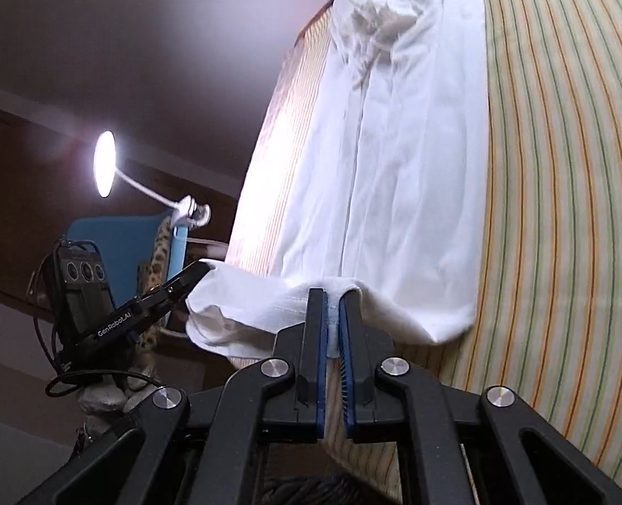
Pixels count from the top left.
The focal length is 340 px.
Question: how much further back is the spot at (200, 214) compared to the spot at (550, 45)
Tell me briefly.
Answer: Around 67.4 cm deeper.

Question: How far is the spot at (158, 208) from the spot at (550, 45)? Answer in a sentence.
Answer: I'd say 172.3 cm.

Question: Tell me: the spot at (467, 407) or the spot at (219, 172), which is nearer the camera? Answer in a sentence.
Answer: The spot at (467, 407) is closer to the camera.

